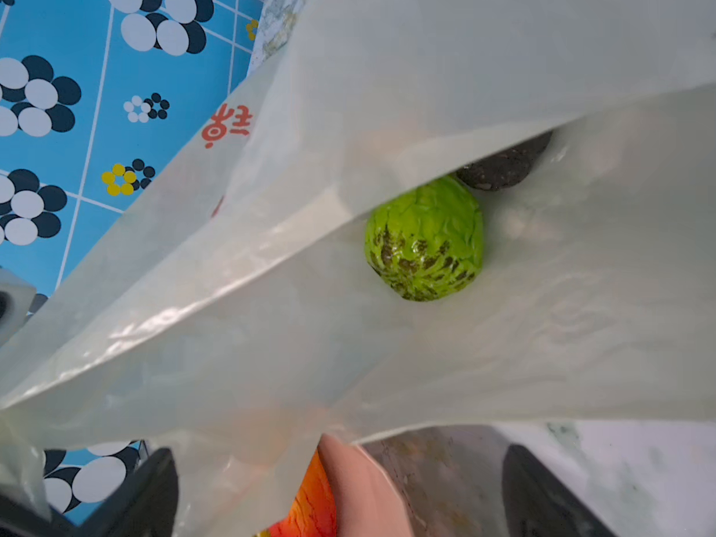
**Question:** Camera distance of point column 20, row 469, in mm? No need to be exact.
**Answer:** 151 mm

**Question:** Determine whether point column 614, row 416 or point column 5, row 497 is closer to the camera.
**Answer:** Point column 5, row 497

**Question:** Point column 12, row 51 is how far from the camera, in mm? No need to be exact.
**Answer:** 460 mm

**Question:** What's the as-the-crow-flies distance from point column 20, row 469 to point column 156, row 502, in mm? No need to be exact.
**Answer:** 120 mm

